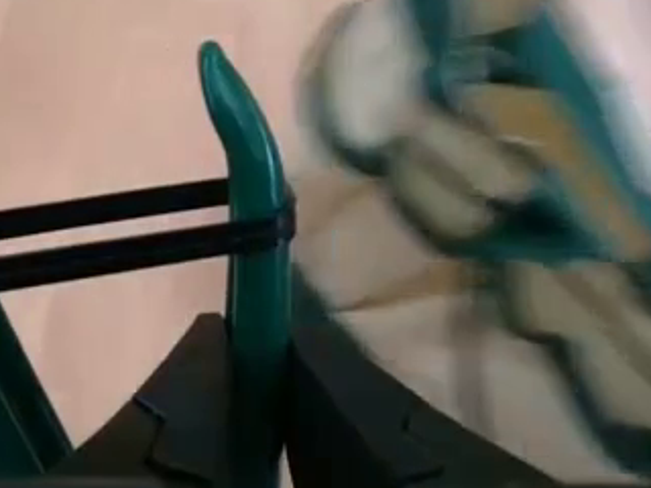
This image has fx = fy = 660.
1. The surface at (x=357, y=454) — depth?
7.2 cm.
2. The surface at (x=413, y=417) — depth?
7.4 cm.
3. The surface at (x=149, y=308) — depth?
25.5 cm.
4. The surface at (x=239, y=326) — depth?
9.4 cm.
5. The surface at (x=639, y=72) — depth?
44.0 cm.
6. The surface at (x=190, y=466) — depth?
6.0 cm.
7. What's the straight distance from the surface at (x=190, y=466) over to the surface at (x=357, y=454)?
2.0 cm.
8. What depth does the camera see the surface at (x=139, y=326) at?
25.1 cm.
